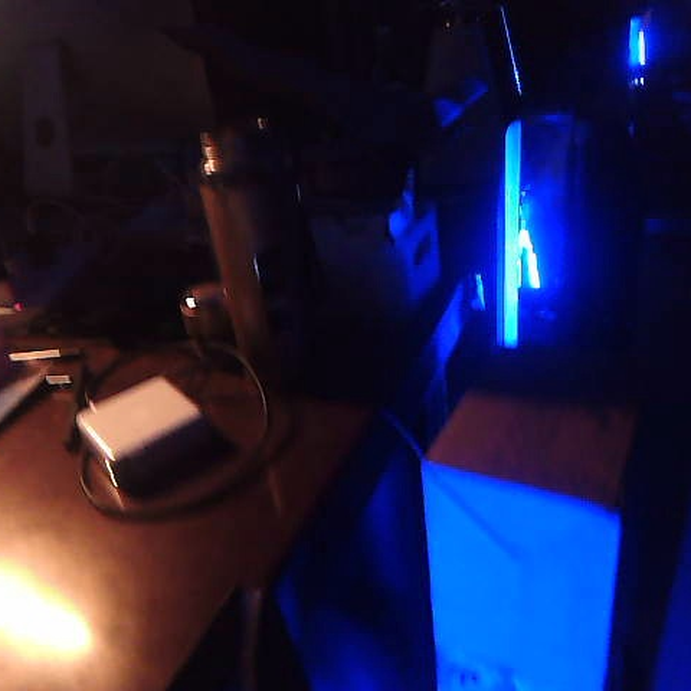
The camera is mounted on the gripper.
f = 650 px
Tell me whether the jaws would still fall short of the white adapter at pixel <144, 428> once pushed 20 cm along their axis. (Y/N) Y.
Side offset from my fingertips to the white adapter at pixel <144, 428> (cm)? Left by 12.6 cm.
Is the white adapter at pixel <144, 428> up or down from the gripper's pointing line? Down.
